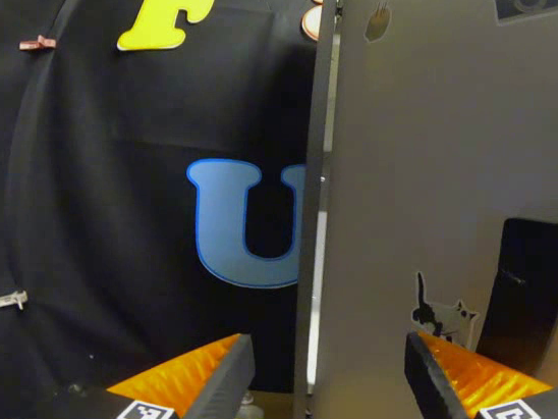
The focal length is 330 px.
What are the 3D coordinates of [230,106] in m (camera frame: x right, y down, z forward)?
(-0.112, -0.253, 0.679)

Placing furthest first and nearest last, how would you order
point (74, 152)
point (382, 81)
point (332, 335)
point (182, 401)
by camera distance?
1. point (74, 152)
2. point (332, 335)
3. point (382, 81)
4. point (182, 401)

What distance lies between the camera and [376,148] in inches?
9.12

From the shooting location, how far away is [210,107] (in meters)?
0.676

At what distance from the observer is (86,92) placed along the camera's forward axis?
647 millimetres

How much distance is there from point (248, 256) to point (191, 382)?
603mm

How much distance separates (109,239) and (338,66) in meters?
0.637

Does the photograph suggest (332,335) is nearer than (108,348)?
Yes

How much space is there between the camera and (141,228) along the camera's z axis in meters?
0.680

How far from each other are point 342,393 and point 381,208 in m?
0.217

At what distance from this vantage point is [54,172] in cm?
65.1

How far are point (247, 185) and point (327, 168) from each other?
409 millimetres

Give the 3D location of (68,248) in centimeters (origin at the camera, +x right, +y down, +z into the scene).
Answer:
(-51.4, 11.6, 66.6)

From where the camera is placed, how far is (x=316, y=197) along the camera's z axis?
304 mm

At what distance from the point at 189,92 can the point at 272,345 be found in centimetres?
68.4

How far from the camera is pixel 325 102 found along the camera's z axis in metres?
0.290

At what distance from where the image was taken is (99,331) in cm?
68.4

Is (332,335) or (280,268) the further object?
(280,268)

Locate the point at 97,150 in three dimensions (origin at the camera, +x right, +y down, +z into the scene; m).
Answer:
(-0.427, -0.142, 0.660)

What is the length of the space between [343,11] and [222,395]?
371 millimetres

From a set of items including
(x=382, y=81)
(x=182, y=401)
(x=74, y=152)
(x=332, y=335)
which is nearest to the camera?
(x=182, y=401)

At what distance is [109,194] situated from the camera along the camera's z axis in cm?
66.8
